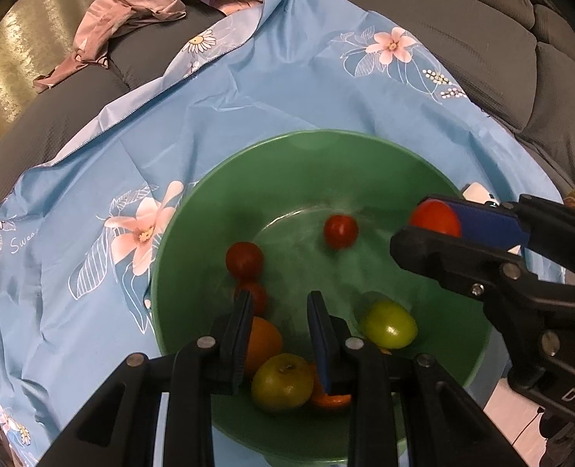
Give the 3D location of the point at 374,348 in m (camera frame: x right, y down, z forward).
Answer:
(0.030, 0.040, 0.071)

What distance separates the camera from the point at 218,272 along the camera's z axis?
0.584 ft

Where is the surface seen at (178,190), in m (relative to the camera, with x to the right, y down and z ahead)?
(-0.107, -0.043, 0.213)

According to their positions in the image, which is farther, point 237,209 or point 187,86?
point 187,86

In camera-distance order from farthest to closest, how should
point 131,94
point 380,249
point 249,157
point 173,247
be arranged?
point 131,94
point 380,249
point 249,157
point 173,247

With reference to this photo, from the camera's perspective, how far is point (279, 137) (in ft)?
0.534

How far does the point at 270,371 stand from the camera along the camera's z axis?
111 mm

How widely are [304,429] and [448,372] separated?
0.288ft

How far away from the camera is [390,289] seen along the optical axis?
0.574 ft

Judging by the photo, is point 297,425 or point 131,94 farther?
point 131,94

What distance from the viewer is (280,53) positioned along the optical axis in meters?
0.409

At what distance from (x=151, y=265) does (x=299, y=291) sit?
0.122m

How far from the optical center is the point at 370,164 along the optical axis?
0.551 ft

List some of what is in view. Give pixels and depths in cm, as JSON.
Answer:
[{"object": "orange citrus fruit", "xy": [263, 343], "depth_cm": 13.5}]

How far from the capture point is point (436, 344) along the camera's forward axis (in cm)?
12.4

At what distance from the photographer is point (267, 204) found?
0.631 feet

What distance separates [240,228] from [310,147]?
0.084 m

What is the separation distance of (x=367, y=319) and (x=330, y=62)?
48.0cm
